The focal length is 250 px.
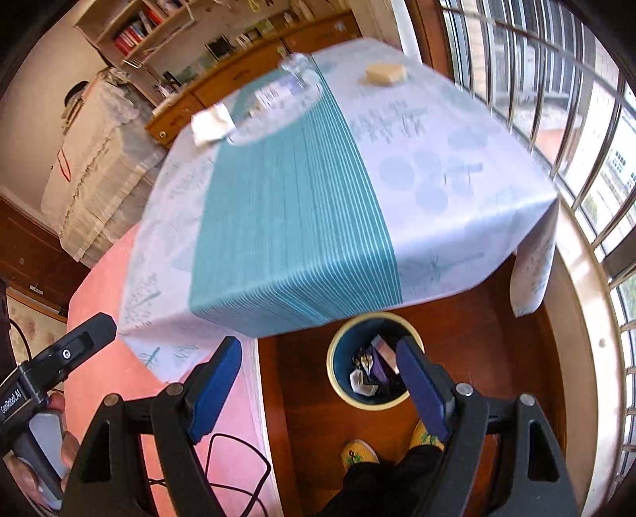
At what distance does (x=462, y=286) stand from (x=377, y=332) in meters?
0.463

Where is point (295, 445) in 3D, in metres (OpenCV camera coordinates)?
(-0.085, 0.627, 0.725)

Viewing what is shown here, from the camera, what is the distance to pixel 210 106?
0.895 meters

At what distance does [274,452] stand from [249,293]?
56.9 centimetres

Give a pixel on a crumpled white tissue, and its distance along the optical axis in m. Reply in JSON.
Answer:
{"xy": [211, 123], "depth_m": 0.366}

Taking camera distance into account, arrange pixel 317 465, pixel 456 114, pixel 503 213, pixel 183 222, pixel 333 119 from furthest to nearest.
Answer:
1. pixel 317 465
2. pixel 183 222
3. pixel 333 119
4. pixel 456 114
5. pixel 503 213

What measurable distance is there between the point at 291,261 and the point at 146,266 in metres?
0.288

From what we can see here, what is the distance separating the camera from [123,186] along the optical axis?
102.1cm

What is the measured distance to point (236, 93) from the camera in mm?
521

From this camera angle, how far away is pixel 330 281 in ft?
0.683

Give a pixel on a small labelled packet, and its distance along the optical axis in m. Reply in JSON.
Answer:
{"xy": [267, 96], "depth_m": 0.355}

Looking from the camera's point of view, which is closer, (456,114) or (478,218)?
(478,218)

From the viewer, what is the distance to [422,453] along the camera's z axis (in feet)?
1.603

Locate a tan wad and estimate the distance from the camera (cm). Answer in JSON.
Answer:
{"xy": [384, 74], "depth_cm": 26.0}

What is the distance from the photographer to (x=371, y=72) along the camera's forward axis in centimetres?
27.3

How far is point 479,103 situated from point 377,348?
2.127 feet

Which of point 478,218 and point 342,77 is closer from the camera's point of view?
point 478,218

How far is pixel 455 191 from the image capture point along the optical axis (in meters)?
0.178

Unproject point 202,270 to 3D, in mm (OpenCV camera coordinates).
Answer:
(-137, -4, 262)

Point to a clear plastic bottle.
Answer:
(296, 70)

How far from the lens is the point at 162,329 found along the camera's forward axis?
287mm

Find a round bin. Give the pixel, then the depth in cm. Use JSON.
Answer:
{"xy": [334, 382], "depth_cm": 55.1}
